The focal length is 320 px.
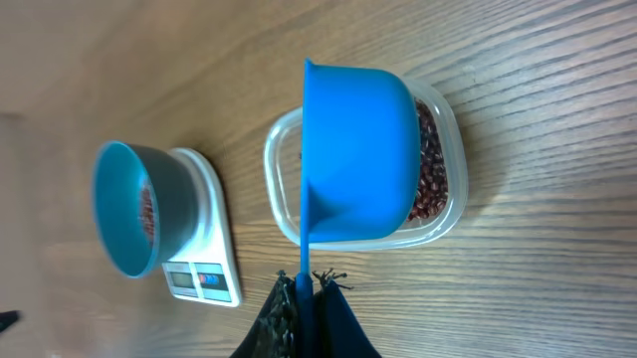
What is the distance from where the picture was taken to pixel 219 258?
0.421 m

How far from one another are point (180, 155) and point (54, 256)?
2.368 feet

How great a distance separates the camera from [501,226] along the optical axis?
0.251 metres

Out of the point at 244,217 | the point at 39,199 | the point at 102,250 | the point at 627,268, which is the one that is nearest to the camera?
the point at 627,268

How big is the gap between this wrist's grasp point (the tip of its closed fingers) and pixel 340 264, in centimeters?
25.3

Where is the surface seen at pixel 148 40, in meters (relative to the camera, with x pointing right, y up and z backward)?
(-0.269, 0.222, -0.516)

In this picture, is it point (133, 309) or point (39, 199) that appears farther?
point (39, 199)

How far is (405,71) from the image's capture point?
0.932 feet

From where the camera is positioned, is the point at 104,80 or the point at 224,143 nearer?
the point at 224,143

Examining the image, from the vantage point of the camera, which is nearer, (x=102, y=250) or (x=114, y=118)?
(x=114, y=118)

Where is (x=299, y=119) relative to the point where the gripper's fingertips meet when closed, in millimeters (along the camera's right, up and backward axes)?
(-13, 82, -171)

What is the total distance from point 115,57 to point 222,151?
338mm

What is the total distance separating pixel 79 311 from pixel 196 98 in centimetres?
69.4

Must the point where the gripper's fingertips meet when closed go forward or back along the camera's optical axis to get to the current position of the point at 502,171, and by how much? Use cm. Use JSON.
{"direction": "forward", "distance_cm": 15.3}

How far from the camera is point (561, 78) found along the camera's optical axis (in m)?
0.222

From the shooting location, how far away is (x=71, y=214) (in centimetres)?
76.9

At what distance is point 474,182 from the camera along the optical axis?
26.0 centimetres

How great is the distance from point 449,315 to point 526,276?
0.072 metres

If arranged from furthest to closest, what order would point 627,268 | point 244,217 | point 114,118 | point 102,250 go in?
point 102,250, point 114,118, point 244,217, point 627,268

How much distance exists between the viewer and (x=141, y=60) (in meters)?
0.532

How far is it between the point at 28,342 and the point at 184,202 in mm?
956

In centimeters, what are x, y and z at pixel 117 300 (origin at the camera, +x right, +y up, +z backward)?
(-40.7, -25.4, -65.9)

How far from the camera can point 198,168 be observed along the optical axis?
0.421 meters

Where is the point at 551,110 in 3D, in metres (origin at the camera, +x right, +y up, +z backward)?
(0.168, 0.047, -0.227)

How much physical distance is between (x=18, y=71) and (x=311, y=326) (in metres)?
1.198

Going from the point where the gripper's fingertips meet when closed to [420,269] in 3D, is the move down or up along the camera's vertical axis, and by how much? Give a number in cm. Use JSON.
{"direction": "down", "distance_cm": 4.9}

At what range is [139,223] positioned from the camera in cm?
46.8
